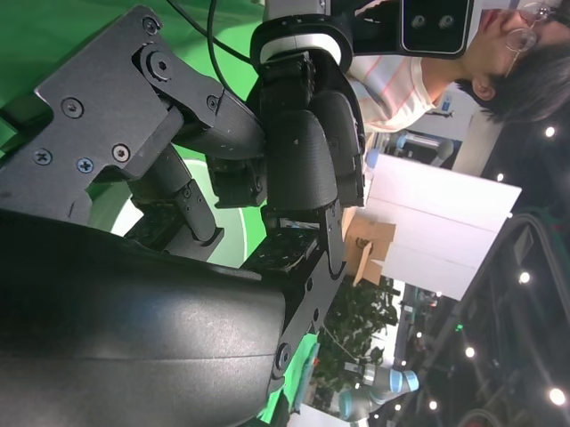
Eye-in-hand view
Of the two, the spot at pixel (60, 21) and the spot at pixel (113, 67), the one nearest the camera is the spot at pixel (113, 67).
Relative to the camera, the spot at pixel (114, 273) sits at a depth of 6.7 cm.
The camera's distance to the spot at pixel (546, 381) comes out to 377.8 cm.
Looking through the camera, the spot at pixel (385, 336) is about 458.6 cm away.
Looking at the spot at pixel (360, 352) and the spot at pixel (164, 356), the one further back is the spot at pixel (360, 352).
